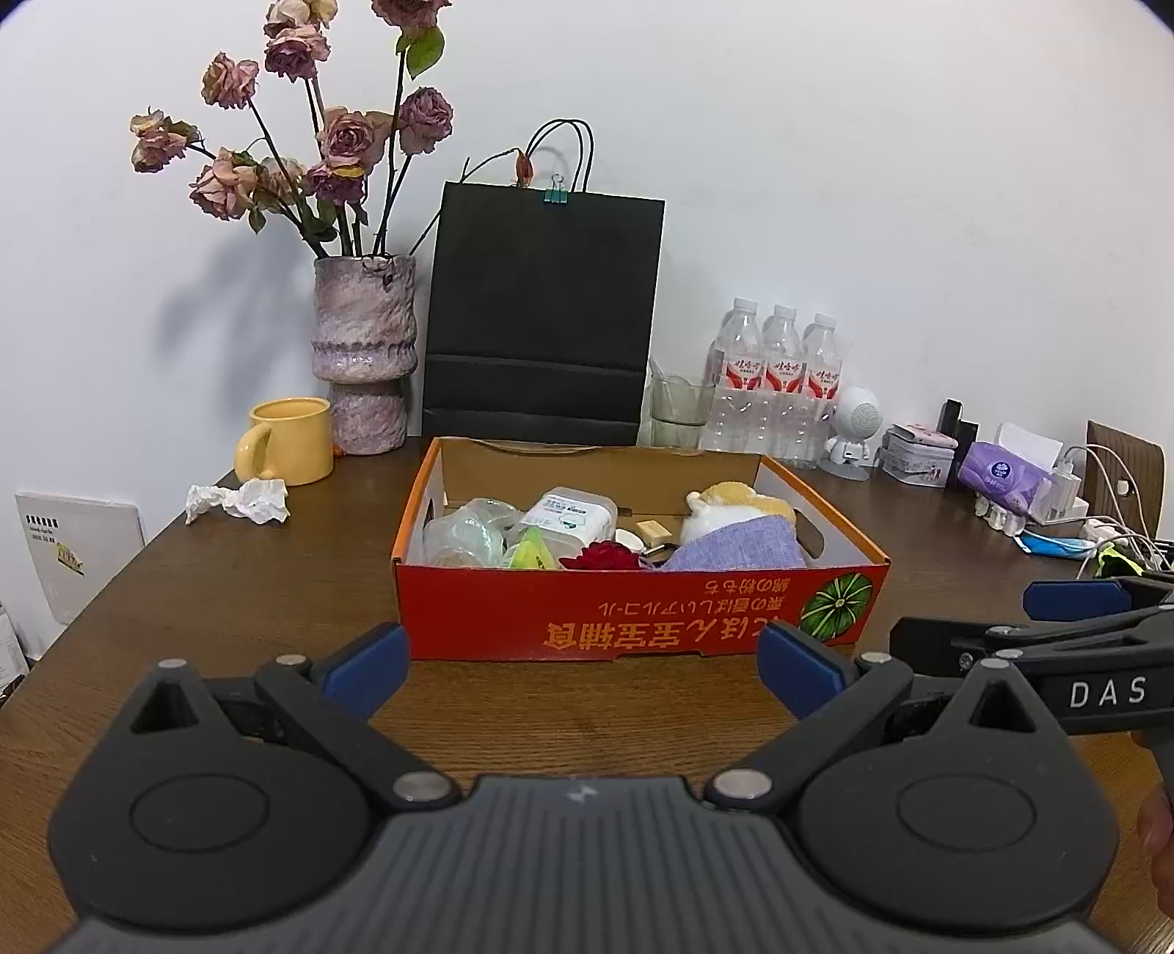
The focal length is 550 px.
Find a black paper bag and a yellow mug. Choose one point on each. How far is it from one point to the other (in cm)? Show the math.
Black paper bag: pixel (543, 316), depth ≈ 58.1 cm
Yellow mug: pixel (290, 441), depth ≈ 50.3 cm
Difference in the image plane ≈ 29.2 cm
Depth difference = 58.1 - 50.3 = 7.8 cm
Distance = sqrt(difference in the image plane^2 + depth difference^2) = sqrt(29.2^2 + 7.8^2) = 30.2 cm
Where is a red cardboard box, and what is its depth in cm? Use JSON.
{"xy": [630, 617], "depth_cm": 31.6}
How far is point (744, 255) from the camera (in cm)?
67.5
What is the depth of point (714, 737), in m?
0.278
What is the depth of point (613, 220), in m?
0.548
